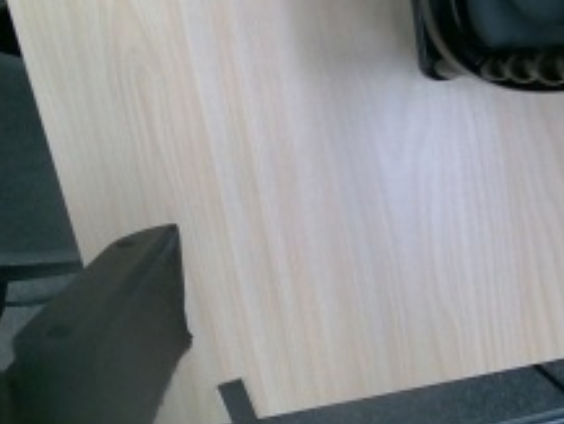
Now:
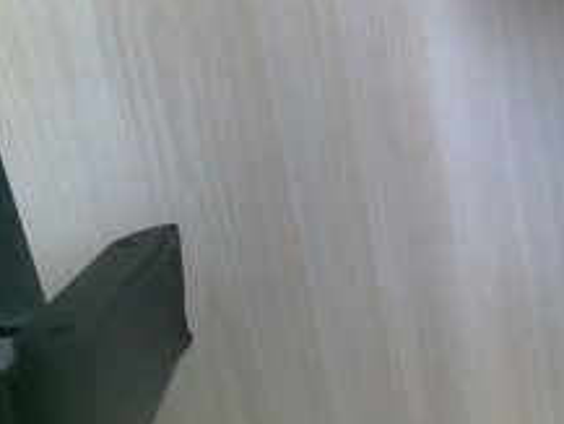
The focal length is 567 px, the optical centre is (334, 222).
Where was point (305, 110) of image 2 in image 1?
[220, 119]
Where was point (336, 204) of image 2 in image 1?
[238, 168]
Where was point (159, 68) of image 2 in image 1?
[142, 97]
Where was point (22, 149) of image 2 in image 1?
[61, 139]
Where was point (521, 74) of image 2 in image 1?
[329, 101]
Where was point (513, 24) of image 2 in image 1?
[324, 77]
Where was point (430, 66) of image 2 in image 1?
[284, 97]
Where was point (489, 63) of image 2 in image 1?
[313, 96]
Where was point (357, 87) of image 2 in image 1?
[247, 107]
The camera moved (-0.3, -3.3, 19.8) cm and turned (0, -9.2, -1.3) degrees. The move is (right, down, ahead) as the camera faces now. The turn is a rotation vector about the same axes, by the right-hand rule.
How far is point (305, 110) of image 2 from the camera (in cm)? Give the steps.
Same point in image 1: (220, 119)
Lens distortion: small
Without the rotation = (220, 119) rotated by (0, 9.2, 1.3) degrees = (315, 119)
Shift in x = 315 - 305 = 10 px
Pixels from centre = 315 - 334 = -19 px
Depth = (focal length * move right - pixels from centre * move ahead) / shift = (567 * (-0.3) - (-19) * 19.8) / 10 = (-170.1 - (-376.2)) / 10 = 206.1 / 10 = 20.6 cm
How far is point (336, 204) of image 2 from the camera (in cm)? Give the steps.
Same point in image 1: (238, 168)
Lens distortion: small
Without the rotation = (238, 168) rotated by (0, 9.2, 1.3) degrees = (331, 168)
Shift in y = 168 - 204 = -36 px
Pixels from centre = 168 - 222 = -54 px
Depth = (focal length * move down - pixels from centre * move ahead) / shift = (567 * (-3.3) - (-54) * 19.8) / (-36) = (-1871.1 - (-1069.2)) / (-36) = -801.9 / (-36) = 22.3 cm
